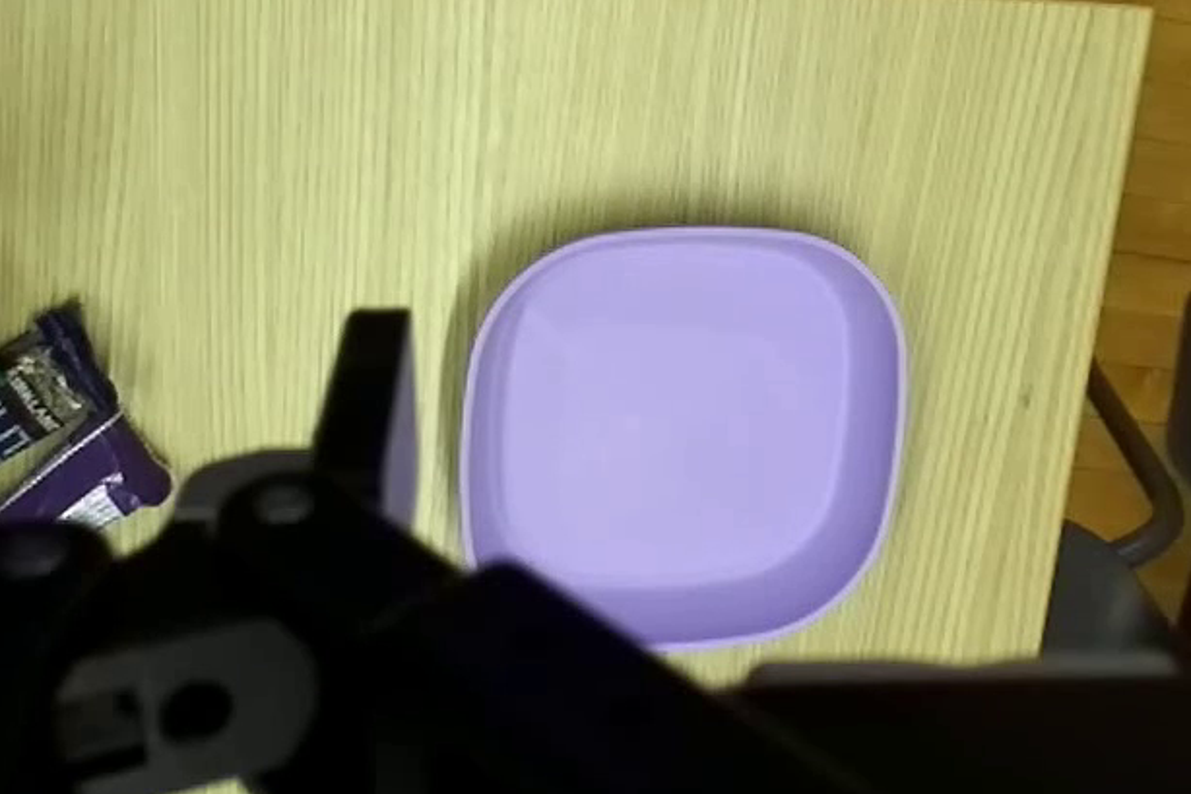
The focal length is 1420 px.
the purple plate est. width	187 millimetres.
